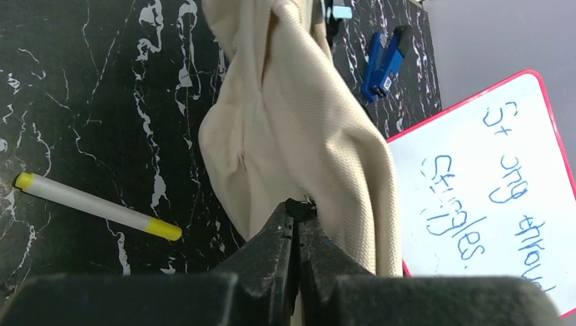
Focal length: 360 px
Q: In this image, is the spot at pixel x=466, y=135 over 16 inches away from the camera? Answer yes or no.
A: yes
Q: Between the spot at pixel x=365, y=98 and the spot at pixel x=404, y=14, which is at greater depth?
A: the spot at pixel x=404, y=14
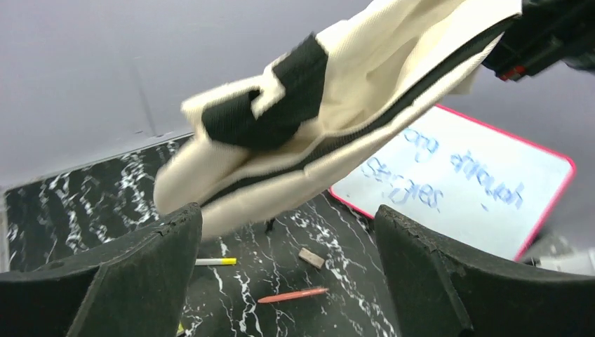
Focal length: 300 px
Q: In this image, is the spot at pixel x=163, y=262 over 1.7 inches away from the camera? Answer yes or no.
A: yes
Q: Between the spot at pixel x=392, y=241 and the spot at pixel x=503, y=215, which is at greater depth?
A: the spot at pixel x=503, y=215
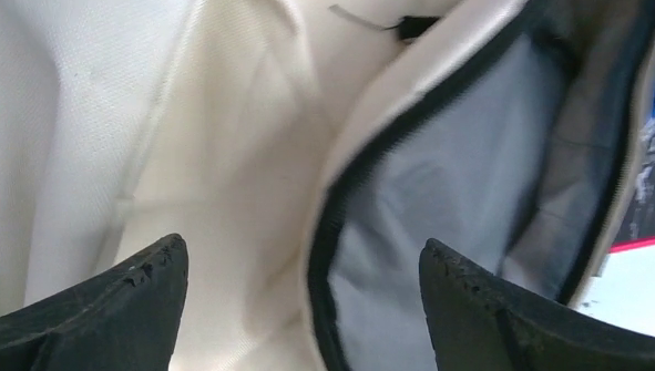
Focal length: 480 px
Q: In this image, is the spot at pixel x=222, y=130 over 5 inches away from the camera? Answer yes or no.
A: yes
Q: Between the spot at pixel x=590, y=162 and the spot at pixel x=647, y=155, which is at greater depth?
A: the spot at pixel x=647, y=155
